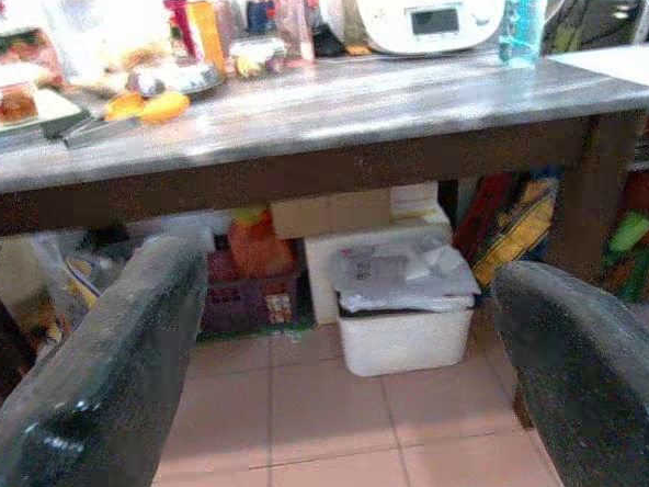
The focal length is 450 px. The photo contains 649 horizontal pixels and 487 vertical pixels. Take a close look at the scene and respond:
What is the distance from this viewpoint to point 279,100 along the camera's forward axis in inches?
28.56

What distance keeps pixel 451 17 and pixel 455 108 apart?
398 mm

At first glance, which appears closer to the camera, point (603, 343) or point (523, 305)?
point (603, 343)

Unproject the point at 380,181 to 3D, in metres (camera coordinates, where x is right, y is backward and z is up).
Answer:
(0.076, -0.603, 0.083)

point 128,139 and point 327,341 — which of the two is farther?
point 327,341

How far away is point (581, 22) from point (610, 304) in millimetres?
1189

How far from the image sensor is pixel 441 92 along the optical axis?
656 millimetres

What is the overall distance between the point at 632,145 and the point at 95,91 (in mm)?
929

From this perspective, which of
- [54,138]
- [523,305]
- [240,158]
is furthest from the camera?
[54,138]

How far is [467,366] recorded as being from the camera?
1.102m

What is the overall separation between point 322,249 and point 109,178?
0.658m

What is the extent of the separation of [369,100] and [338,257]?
0.509 m

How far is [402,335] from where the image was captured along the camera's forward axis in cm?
102.4

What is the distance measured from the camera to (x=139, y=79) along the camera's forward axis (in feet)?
2.472

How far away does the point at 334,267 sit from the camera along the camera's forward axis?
1.074 metres

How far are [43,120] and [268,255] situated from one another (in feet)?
2.030

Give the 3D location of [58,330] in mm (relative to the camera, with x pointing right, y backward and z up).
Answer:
(-687, -1152, -225)

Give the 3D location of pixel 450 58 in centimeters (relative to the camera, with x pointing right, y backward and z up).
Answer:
(24.3, -86.3, 35.7)

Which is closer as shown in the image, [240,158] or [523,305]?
[523,305]

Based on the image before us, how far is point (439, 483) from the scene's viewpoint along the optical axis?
88.2cm

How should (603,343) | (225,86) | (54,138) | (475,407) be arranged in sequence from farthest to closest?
(475,407) → (225,86) → (54,138) → (603,343)

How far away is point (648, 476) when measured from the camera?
0.060 meters

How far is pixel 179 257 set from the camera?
88 millimetres
